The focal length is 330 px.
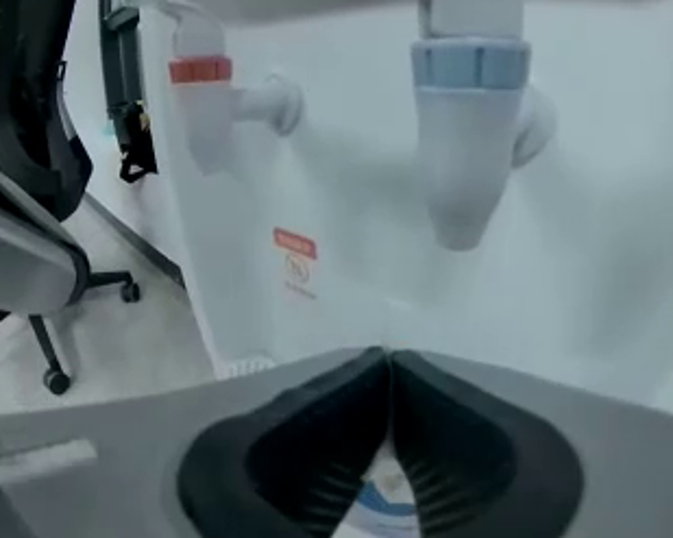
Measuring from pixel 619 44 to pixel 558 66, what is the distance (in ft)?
0.065

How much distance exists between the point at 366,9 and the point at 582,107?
0.297 ft

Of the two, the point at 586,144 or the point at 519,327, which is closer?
the point at 586,144

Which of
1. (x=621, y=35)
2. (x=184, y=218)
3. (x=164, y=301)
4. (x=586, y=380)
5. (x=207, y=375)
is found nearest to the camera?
(x=621, y=35)

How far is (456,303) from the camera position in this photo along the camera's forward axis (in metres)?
0.143

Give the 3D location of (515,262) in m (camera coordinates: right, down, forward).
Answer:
(0.068, 0.000, 0.116)

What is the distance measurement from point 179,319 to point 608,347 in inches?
43.43

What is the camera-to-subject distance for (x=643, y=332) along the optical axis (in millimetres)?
83

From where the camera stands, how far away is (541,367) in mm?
123

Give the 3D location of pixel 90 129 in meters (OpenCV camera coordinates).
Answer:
(-1.630, -0.809, 1.791)

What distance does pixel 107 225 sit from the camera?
156.4 centimetres

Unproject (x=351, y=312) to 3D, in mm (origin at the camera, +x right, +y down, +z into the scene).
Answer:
(9, 25, 192)

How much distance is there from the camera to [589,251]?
0.090 metres

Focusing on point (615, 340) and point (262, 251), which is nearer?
point (615, 340)

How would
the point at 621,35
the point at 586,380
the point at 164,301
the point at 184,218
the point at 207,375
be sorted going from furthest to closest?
the point at 164,301
the point at 207,375
the point at 184,218
the point at 586,380
the point at 621,35

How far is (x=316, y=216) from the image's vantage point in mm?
177

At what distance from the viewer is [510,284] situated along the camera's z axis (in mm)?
121

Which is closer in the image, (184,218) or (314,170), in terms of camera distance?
(314,170)

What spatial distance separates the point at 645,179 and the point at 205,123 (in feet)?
0.531

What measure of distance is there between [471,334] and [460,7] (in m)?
0.130

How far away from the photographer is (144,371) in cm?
86.3

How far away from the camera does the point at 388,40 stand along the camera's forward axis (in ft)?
0.349

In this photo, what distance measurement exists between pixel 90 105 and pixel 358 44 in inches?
95.98
